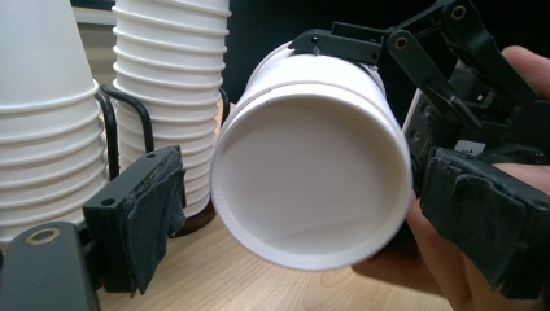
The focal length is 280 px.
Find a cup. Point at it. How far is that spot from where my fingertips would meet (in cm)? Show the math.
Where the fingertips would meet: at (298, 174), depth ≈ 11.4 cm
Cup: at (310, 171), depth ≈ 7.9 cm
Forward = object depth − fingertip depth = 7.9 − 11.4 = -3.5 cm
Right of the fingertips ≈ 0.0 cm
Down from the fingertips ≈ -0.3 cm
Straight-line distance = √(forward² + right² + down²) = √((-3.5)² + 0.0² + (-0.3)²) = 3.5 cm
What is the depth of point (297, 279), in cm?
24.4
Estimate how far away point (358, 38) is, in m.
0.125
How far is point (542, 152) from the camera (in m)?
0.116
